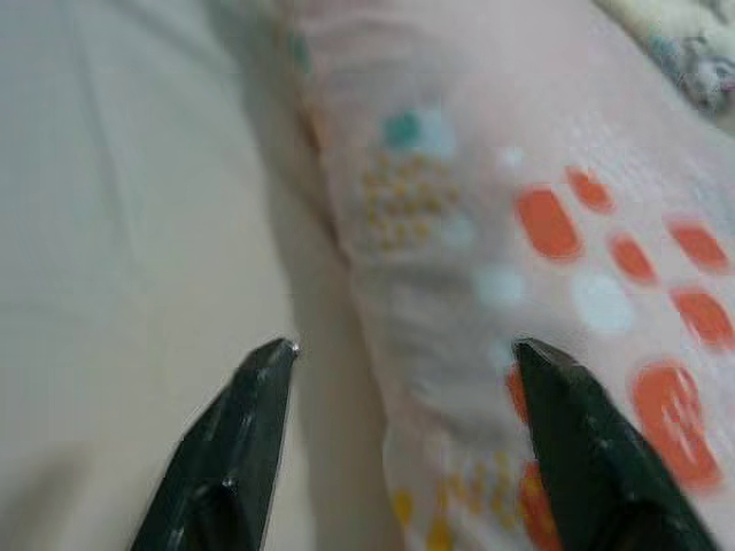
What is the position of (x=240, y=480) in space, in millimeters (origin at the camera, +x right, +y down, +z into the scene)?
(-20, 31, 71)

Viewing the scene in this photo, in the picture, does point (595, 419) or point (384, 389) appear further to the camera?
point (384, 389)

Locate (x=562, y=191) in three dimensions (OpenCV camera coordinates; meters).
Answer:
(0.092, -0.041, 0.227)

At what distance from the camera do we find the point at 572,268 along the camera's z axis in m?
0.202

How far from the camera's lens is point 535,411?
0.101 meters

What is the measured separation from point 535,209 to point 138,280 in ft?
0.729

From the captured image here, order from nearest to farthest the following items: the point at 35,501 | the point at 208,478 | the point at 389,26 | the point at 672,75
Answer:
the point at 208,478, the point at 35,501, the point at 389,26, the point at 672,75

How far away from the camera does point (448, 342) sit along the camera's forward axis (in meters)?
0.200

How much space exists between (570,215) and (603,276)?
0.034m

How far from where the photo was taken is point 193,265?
0.954 feet

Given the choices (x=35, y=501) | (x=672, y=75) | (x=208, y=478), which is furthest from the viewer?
(x=672, y=75)

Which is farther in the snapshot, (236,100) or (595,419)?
(236,100)

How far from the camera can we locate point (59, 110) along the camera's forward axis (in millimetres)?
324

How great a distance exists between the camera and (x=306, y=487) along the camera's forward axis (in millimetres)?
252

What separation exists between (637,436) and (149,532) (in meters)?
0.075

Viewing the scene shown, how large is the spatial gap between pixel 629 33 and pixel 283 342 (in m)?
0.988

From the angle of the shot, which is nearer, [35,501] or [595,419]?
[595,419]

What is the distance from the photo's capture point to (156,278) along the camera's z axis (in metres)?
0.278

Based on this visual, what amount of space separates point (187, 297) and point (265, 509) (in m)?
0.213

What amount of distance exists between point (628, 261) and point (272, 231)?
0.223 meters

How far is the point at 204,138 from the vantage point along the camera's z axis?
0.352 metres

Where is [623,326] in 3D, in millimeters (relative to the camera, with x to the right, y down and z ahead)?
(101, 20, 188)

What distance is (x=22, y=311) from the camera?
24.3cm
